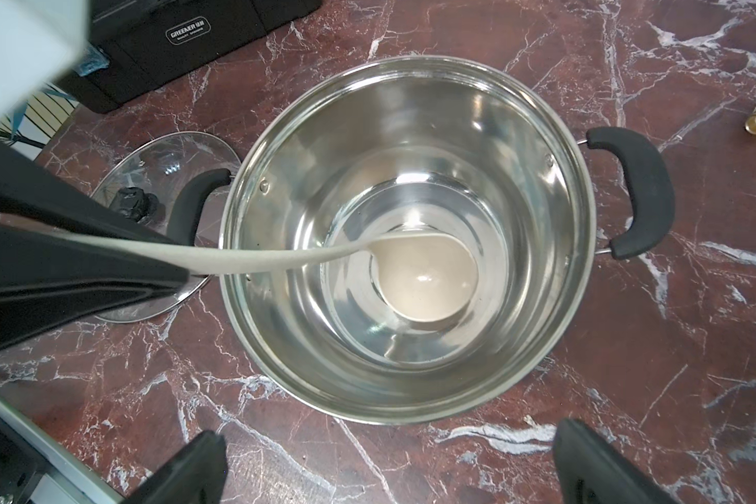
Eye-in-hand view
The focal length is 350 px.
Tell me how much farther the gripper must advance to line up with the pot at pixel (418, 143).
10.8in forward.
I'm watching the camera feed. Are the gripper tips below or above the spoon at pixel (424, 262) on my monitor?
The gripper tips appear below the spoon at pixel (424, 262) in the picture.
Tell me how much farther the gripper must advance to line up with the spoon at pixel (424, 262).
7.3in forward.
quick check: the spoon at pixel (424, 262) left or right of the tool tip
Confirmed: right.
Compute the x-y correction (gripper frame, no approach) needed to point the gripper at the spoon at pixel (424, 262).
It's 1.2in right and 2.2in down.
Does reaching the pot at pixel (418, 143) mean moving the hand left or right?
Should be right.
